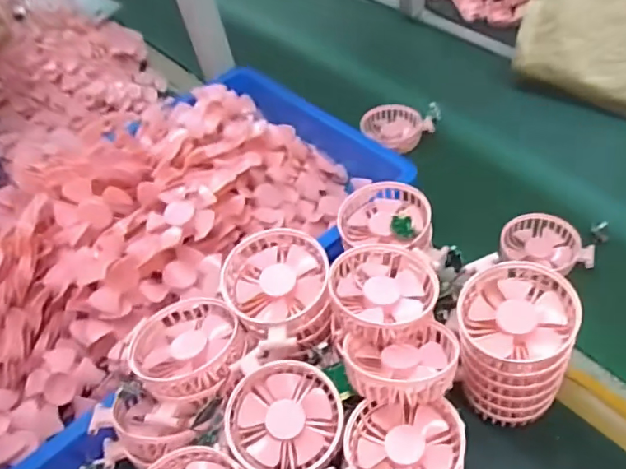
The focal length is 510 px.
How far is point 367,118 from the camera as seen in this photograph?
2.568 feet

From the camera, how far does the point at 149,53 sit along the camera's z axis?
106.7 cm

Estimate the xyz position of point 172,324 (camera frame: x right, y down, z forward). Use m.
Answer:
(-0.124, 0.085, 0.476)

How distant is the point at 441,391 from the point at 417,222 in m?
0.183

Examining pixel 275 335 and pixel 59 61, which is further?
pixel 59 61

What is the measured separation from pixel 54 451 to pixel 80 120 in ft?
1.848

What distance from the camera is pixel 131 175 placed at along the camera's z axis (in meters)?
0.612

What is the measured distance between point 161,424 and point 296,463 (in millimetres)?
112

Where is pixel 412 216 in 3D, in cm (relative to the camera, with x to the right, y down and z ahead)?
(10.1, -1.6, 49.6)

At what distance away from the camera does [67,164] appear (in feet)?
1.929

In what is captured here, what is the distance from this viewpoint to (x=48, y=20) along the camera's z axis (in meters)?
1.117

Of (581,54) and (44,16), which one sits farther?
(44,16)

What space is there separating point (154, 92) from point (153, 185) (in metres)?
0.423

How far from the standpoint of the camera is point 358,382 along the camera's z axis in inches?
14.61

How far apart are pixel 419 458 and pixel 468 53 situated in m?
0.792

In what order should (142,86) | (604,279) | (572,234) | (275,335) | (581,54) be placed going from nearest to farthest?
(275,335) < (572,234) < (604,279) < (581,54) < (142,86)

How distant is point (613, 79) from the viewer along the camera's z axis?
742 millimetres

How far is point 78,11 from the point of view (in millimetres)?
1129

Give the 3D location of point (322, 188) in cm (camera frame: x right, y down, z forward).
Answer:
(1.7, -5.5, 66.0)

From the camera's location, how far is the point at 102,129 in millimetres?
819

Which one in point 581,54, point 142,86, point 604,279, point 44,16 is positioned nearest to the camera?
point 604,279

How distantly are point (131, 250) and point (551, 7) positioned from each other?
28.59 inches

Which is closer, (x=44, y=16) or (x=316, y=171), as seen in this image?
(x=316, y=171)
